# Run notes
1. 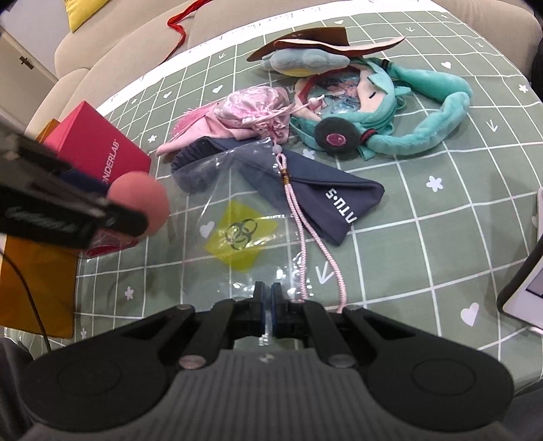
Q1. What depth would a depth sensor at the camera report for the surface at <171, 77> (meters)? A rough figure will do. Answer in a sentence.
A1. It's 0.36 m away.

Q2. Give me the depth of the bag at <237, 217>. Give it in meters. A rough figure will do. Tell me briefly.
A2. About 0.20 m.

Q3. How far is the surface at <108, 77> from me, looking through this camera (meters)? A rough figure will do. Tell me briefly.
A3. About 0.57 m from the camera.

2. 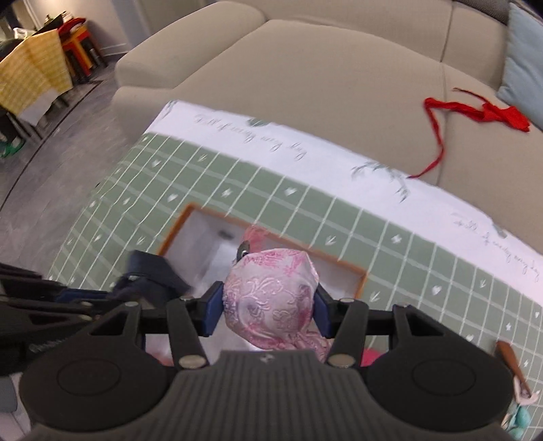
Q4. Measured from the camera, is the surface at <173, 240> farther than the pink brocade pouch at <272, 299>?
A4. Yes.

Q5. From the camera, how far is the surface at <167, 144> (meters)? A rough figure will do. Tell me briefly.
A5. 0.50 m or so.

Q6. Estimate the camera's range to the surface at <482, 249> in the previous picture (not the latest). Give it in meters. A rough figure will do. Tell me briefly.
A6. About 0.13 m.

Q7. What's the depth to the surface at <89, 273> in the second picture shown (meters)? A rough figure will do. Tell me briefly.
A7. Depth: 0.39 m.

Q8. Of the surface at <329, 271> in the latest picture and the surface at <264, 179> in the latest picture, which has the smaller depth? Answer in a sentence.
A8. The closer one is the surface at <329, 271> in the latest picture.

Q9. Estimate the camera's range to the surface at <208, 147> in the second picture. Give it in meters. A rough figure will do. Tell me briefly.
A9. 0.48 m or so.

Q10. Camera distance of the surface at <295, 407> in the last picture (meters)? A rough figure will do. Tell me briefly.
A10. Estimated at 0.04 m.

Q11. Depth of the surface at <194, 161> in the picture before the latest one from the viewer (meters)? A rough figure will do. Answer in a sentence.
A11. That's 0.23 m.

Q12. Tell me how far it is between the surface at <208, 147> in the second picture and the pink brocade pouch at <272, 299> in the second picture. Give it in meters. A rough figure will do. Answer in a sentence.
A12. I get 0.42 m.

